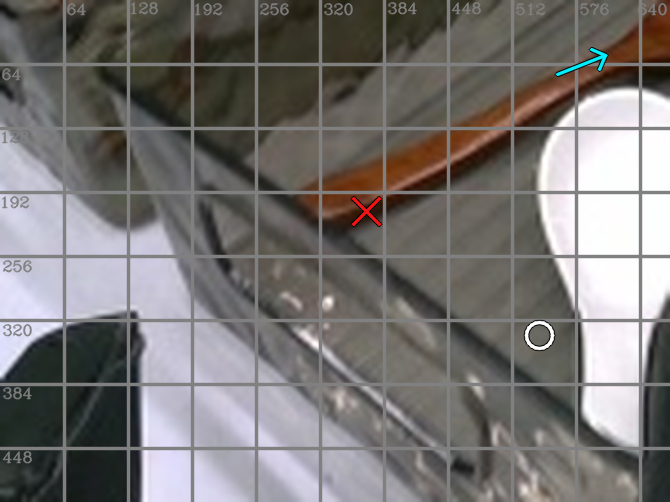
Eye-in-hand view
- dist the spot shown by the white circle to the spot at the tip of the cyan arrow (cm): 9.8
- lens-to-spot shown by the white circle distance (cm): 24.3
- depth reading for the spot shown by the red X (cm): 27.3
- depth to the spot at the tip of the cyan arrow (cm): 29.2
